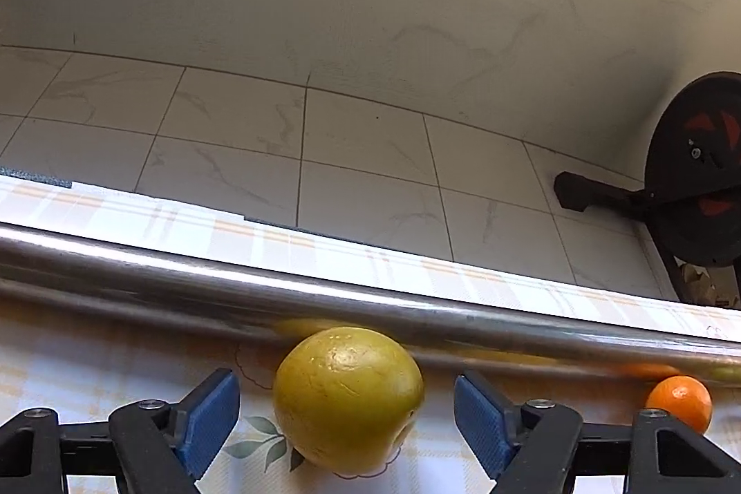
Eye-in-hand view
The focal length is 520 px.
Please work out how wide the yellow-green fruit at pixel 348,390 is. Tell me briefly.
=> 0.044 m wide.
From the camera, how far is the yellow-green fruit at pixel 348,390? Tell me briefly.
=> That's 0.146 m.
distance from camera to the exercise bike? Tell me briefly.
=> 0.875 m.
